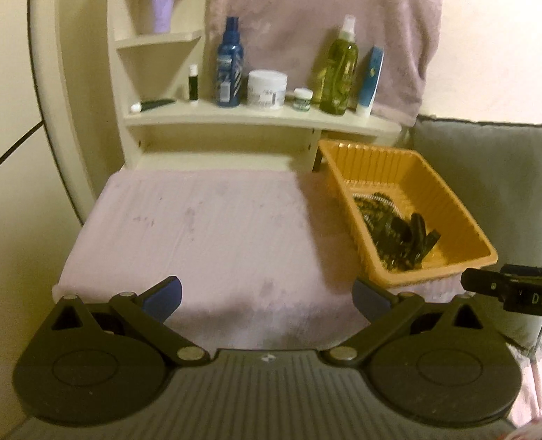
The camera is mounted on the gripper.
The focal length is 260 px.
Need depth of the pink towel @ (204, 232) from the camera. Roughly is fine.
Approximately 0.32 m.

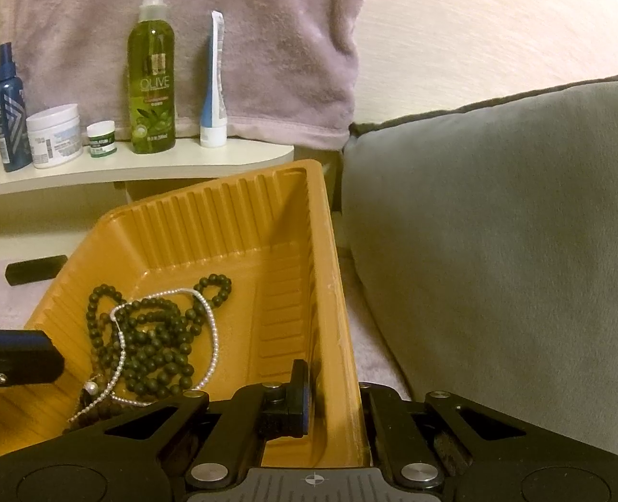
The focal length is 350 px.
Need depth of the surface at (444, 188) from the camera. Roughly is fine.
Approximately 0.23 m.

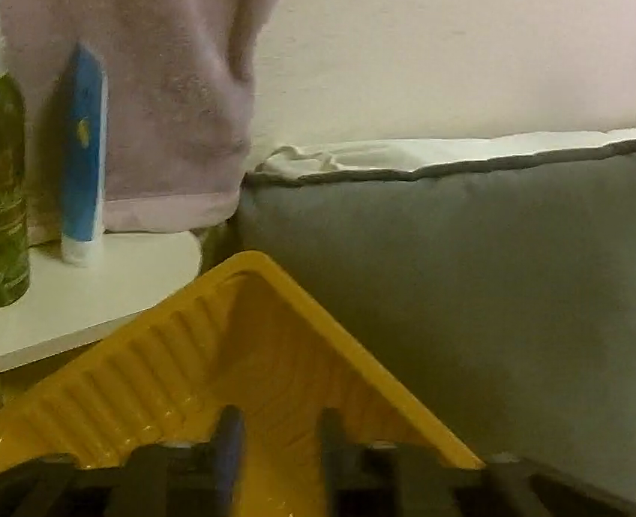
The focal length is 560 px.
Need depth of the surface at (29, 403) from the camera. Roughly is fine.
Approximately 0.28 m.

